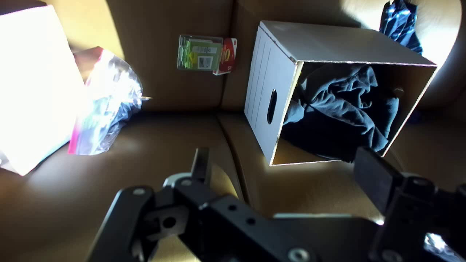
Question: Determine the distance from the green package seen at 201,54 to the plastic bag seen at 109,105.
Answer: 0.278 metres.

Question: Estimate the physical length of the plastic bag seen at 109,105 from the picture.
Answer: 0.245 metres.

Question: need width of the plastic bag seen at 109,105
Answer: 0.129 metres.

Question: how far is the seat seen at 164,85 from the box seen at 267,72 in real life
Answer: 0.301 metres.

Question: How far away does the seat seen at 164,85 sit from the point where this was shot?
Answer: 0.777 metres.

